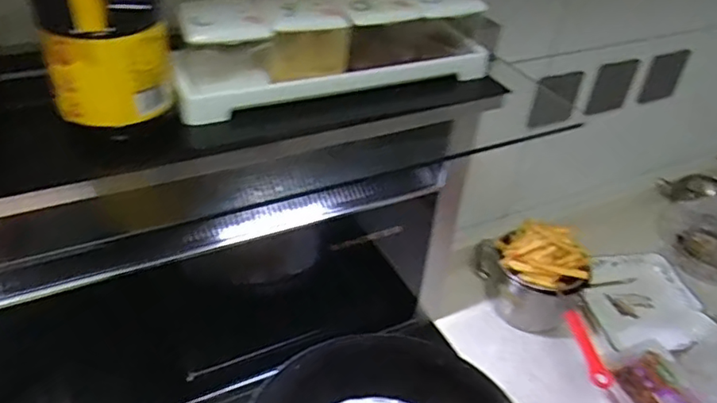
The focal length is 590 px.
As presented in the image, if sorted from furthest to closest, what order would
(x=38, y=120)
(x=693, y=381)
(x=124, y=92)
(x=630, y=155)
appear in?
(x=630, y=155) → (x=693, y=381) → (x=38, y=120) → (x=124, y=92)

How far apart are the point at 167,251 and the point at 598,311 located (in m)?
0.687

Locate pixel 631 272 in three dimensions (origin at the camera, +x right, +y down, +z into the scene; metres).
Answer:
(0.465, 0.121, 1.017)

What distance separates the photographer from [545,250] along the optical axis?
2.824ft

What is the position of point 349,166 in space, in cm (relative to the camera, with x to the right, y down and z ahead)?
(-1.1, -4.2, 71.1)

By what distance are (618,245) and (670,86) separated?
295 mm

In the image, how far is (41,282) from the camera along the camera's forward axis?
58.4cm

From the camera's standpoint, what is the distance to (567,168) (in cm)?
107.8

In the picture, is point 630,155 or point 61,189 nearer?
point 61,189

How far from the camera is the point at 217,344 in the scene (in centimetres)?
83.0

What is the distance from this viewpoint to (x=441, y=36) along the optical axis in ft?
2.043

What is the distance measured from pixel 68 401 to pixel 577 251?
736mm

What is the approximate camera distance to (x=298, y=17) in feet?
1.683

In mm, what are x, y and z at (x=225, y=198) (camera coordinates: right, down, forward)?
(-151, -3, 665)

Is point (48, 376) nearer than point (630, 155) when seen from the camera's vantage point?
Yes

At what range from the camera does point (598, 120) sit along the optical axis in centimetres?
101.5

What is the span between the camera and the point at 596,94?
37.17 inches

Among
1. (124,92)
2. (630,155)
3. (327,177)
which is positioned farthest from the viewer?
(630,155)

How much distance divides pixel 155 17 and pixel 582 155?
32.97 inches

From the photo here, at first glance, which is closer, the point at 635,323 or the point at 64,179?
the point at 64,179

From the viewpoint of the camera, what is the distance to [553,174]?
3.499 ft

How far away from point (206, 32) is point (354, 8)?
143 millimetres

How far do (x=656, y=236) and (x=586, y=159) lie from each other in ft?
0.609
